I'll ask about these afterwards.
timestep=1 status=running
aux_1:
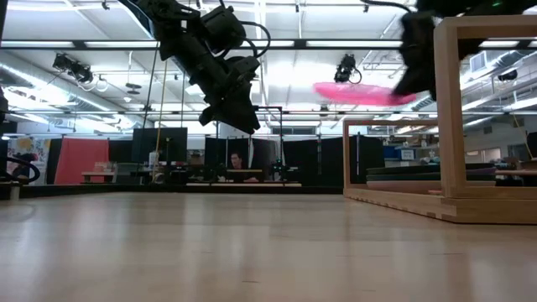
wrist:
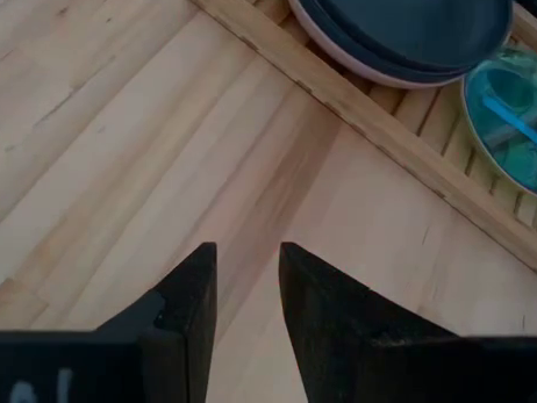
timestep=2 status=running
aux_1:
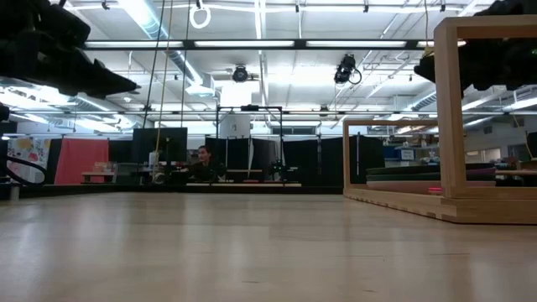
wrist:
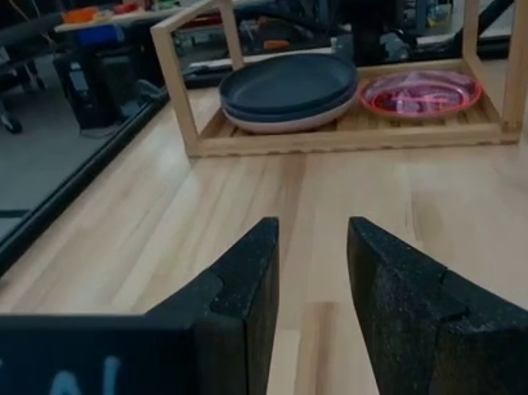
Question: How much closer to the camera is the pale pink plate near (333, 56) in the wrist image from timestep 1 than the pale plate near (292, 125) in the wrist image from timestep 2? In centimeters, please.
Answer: 23.8 cm

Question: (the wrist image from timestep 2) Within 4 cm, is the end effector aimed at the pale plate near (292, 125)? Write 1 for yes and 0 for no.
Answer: 0

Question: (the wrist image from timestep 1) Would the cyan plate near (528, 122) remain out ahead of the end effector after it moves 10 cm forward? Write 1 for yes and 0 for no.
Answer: 1

